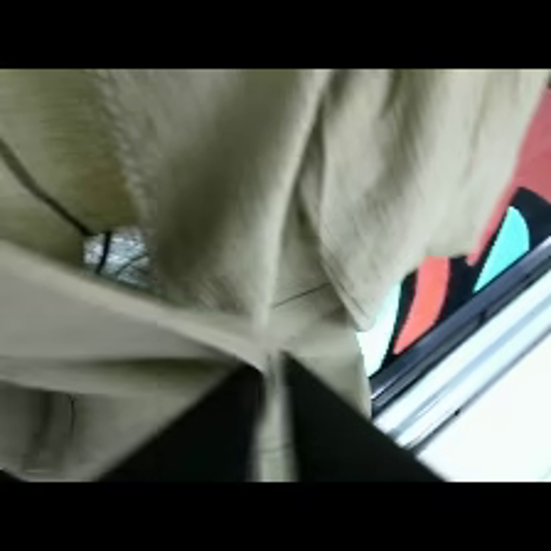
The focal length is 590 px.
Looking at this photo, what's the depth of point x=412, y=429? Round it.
18 in

